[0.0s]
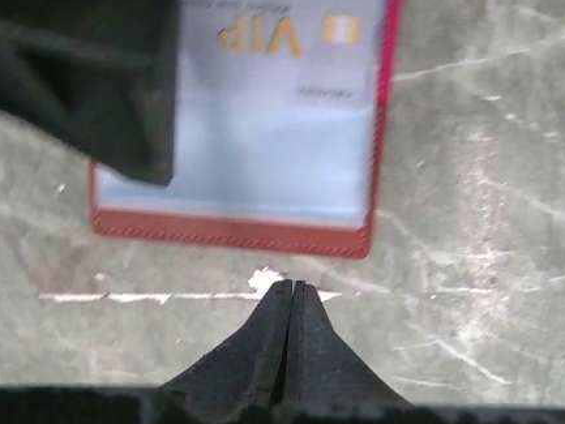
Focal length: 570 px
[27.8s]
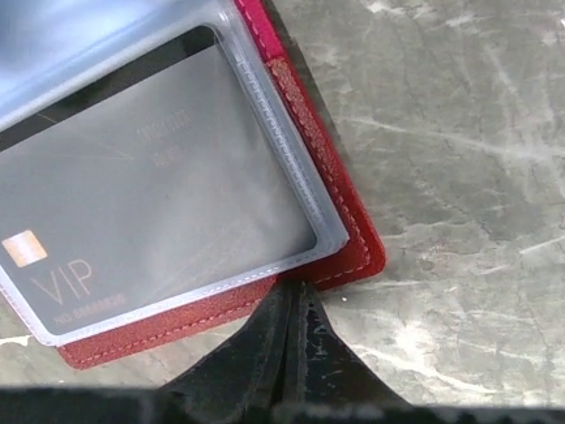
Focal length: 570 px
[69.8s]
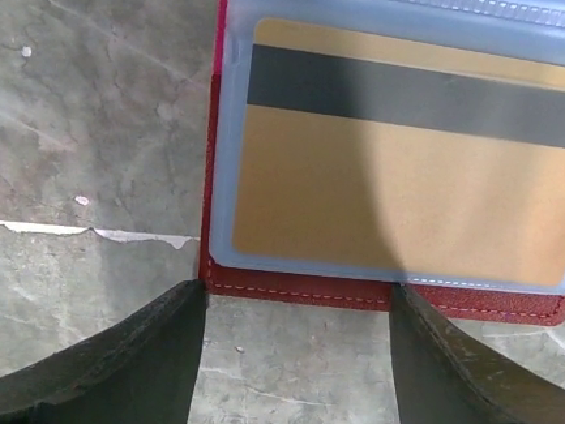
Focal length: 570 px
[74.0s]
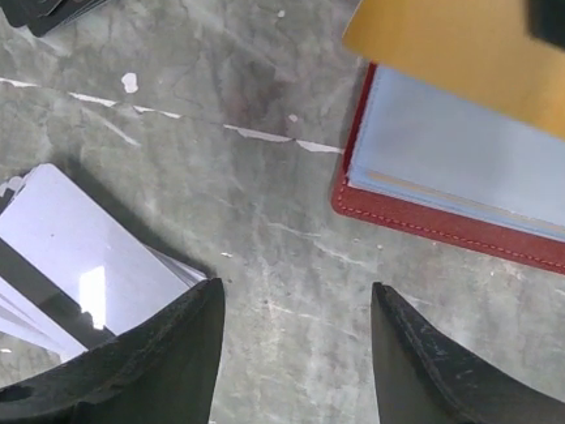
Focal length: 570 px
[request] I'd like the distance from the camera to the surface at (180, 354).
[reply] ~104mm
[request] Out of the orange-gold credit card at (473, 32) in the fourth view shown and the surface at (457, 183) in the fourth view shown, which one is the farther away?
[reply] the surface at (457, 183) in the fourth view shown
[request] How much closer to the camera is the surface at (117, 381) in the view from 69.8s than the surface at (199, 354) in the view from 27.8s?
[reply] 84mm
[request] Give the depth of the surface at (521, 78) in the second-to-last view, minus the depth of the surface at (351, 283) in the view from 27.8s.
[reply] -22mm
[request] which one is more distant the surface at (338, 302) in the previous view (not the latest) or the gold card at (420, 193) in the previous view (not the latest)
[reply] the surface at (338, 302) in the previous view (not the latest)
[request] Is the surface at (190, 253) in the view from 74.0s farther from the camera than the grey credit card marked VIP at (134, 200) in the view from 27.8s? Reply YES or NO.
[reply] YES
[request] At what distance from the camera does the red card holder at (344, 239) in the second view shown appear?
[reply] ~136mm
